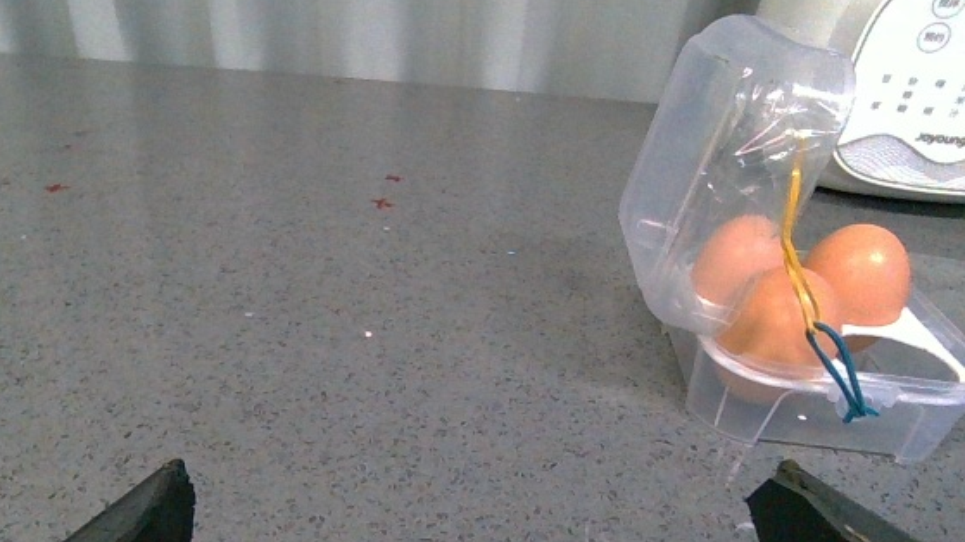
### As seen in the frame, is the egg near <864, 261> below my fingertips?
No.

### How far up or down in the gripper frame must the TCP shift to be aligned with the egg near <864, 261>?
The gripper should go 4.2 cm down.

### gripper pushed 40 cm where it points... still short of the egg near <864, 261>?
no

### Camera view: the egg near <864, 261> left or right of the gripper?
Right for the egg near <864, 261>.

